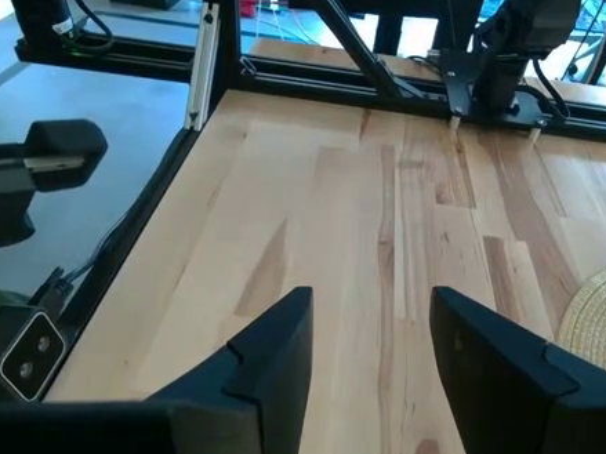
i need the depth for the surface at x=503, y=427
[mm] 68 mm.
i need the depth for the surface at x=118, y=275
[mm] 371 mm.
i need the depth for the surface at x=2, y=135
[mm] 1987 mm.
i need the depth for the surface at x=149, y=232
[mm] 408 mm.
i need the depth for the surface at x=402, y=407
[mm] 300 mm.
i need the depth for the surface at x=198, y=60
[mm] 536 mm.
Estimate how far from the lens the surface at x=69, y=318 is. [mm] 336 mm.
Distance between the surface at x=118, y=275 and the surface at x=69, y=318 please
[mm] 49 mm.
